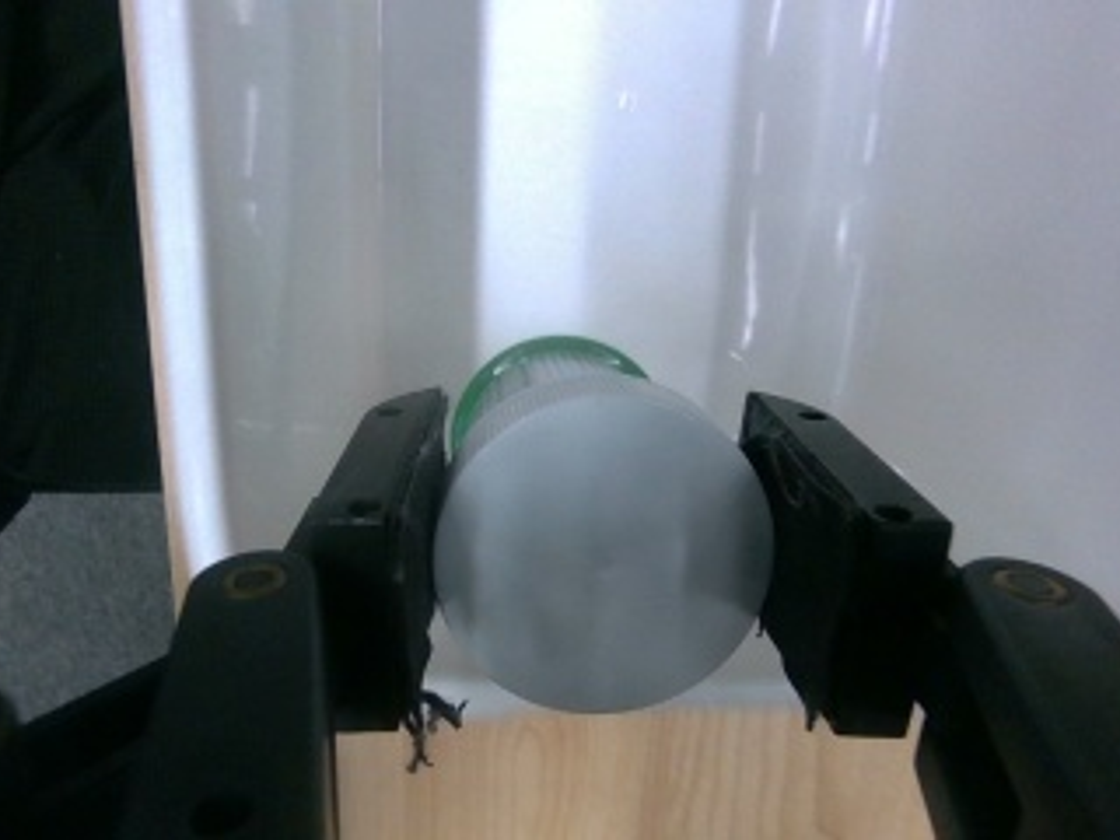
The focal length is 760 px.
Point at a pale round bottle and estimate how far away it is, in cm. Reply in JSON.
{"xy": [600, 579], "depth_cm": 8.7}
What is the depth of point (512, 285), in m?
0.25
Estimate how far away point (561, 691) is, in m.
0.09
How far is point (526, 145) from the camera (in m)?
0.23
